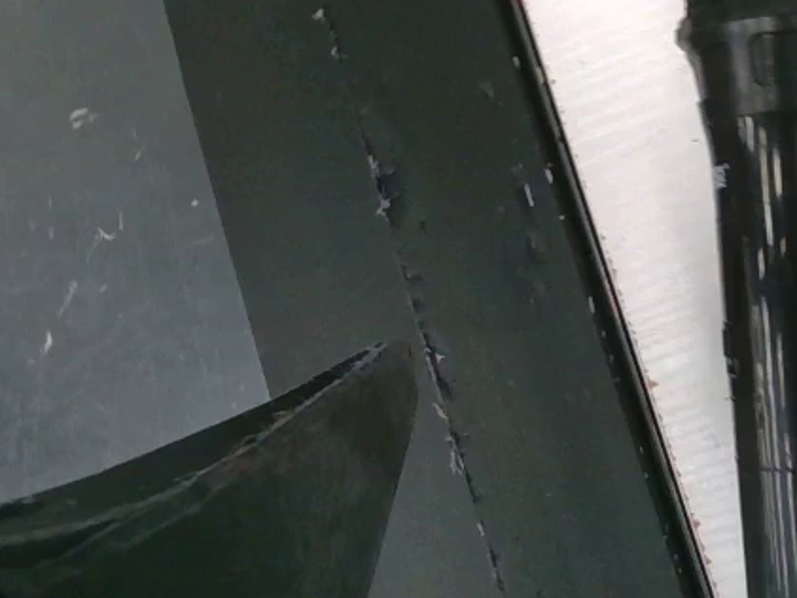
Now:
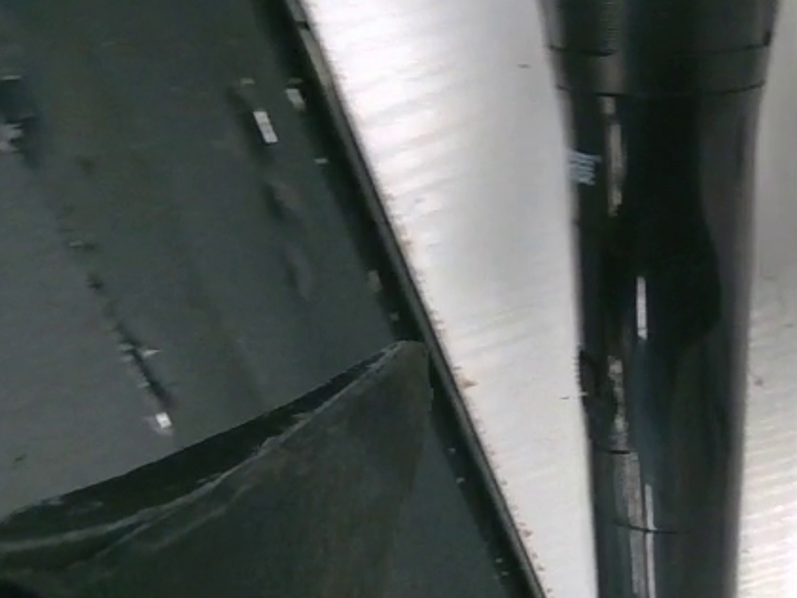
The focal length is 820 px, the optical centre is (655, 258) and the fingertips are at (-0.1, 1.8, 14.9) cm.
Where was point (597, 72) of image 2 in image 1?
[725, 107]
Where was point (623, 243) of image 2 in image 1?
[746, 226]
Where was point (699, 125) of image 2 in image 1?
[794, 134]
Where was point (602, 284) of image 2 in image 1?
[735, 266]
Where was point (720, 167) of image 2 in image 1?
out of view
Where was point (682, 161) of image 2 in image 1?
[785, 163]
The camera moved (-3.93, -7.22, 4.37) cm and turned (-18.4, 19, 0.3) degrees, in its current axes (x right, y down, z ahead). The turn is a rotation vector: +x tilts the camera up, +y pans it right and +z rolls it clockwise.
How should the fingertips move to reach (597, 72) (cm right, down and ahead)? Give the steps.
In image 1: (725, 107)
Lens distortion: small
With the camera's turn undone = (725, 107) rotated by (18.4, -19, -0.3) degrees = (436, -205)
Shift in y = -205 − 72 = -277 px
Pixels from centre = -205 − 258 = -463 px
Depth = (focal length × move down − pixels from centre × move ahead) ÷ shift = (820 × (-7.22) − (-463) × 4.37) ÷ (-277) = (-5920.4 − (-2023.31)) ÷ (-277) = -3897.09 ÷ (-277) = 14.1 cm
Right of the camera = (x − centre x) × depth ÷ focal length = (597 − 655) × 14.1 ÷ 820 = -1.0 cm
Down from the camera = (y − centre y) × depth ÷ focal length = (72 − 258) × 14.1 ÷ 820 = -3.2 cm
Offset = (right, down, depth) − fingertips = (-1.0, -3.2, 14.1) − (-0.1, 1.8, 14.9) = (-0.9, -5.0, -0.8) cm
Between the fingers? no
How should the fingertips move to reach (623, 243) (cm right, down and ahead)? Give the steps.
In image 1: (746, 226)
Lens distortion: small
With the camera's turn undone = (746, 226) rotated by (18.4, -19, -0.3) degrees = (464, -57)
Shift in y = -57 − 243 = -300 px
Pixels from centre = -57 − 258 = -315 px
Depth = (focal length × move down − pixels from centre × move ahead) ÷ shift = (820 × (-7.22) − (-315) × 4.37) ÷ (-300) = (-5920.4 − (-1376.55)) ÷ (-300) = -4543.85 ÷ (-300) = 15.1 cm
Right of the camera = (x − centre x) × depth ÷ focal length = (623 − 655) × 15.1 ÷ 820 = -0.6 cm
Down from the camera = (y − centre y) × depth ÷ focal length = (243 − 258) × 15.1 ÷ 820 = -0.3 cm
Offset = (right, down, depth) − fingertips = (-0.6, -0.3, 15.1) − (-0.1, 1.8, 14.9) = (-0.5, -2.1, 0.2) cm
Between the fingers? no
